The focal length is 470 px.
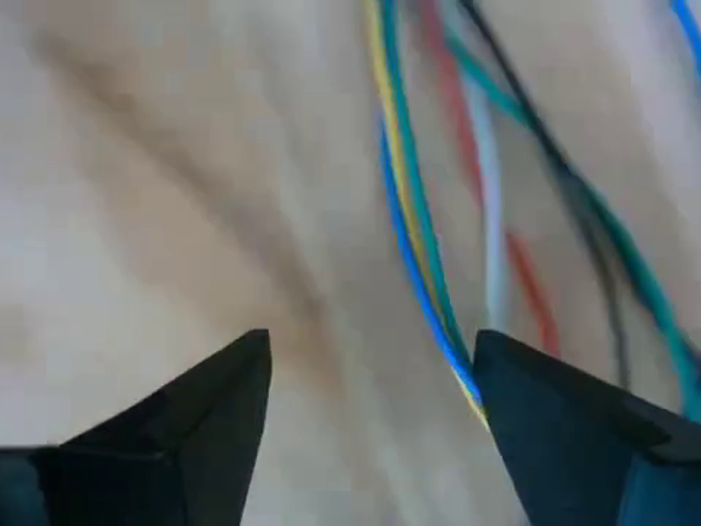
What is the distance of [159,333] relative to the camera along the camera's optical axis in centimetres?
12.7

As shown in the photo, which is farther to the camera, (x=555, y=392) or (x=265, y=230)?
(x=265, y=230)

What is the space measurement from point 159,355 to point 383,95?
93 mm

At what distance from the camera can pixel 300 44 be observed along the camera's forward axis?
12.7 centimetres

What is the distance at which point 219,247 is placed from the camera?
126mm

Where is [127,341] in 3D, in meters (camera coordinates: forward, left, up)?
(0.128, 0.062, -0.022)

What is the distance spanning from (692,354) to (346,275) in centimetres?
9.6

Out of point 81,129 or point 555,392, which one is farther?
point 81,129

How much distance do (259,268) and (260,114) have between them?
41 millimetres

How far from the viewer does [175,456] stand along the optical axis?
5.5cm

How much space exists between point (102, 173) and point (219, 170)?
0.032 meters

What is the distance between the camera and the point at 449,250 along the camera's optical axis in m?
0.128

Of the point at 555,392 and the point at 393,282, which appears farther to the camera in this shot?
the point at 393,282

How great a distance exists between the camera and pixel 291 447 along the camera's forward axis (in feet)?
0.438

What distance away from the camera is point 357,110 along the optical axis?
0.127 metres

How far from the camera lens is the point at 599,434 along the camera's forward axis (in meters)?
0.066

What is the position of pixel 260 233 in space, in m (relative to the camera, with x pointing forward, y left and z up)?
(0.126, 0.024, 0.008)

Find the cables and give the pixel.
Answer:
[422,219]
